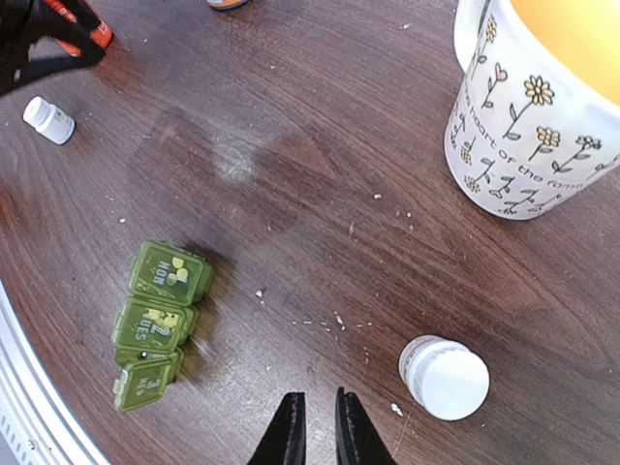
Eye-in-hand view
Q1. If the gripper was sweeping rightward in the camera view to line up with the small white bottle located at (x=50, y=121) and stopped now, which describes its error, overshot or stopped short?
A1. overshot

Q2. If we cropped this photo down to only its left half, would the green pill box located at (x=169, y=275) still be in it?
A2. yes

